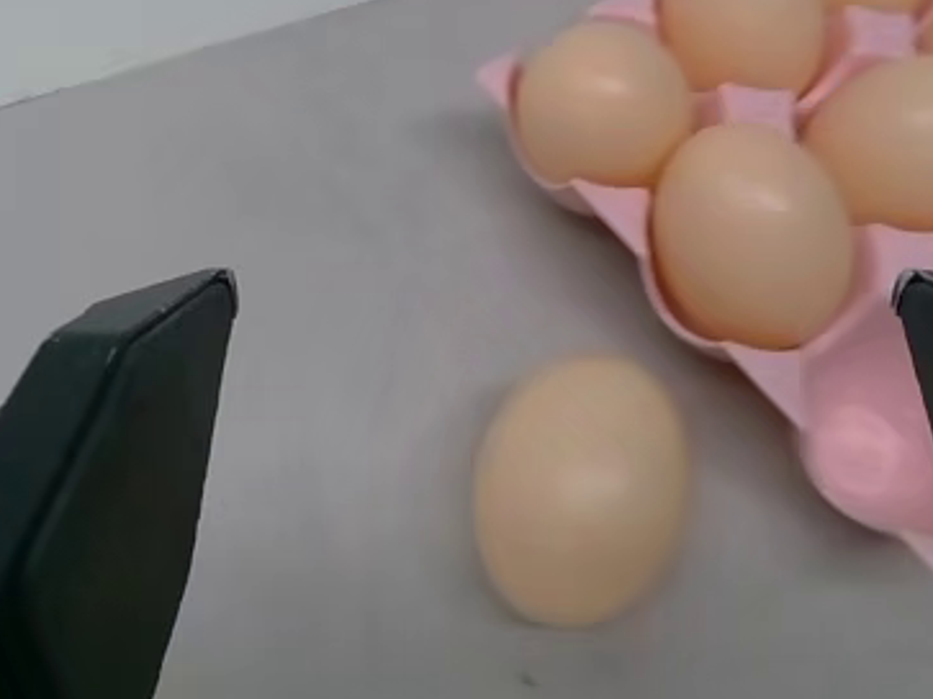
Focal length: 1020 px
**How wide does the hand have to open to take the loose egg? Measure in metres. Use a full sentence.**
A gripper closing on the loose egg needs an opening of about 0.037m.

**What is the depth value of the loose egg? Measure in metres. Use a full sentence.**
From the look of it, the loose egg is 0.164m from the camera.

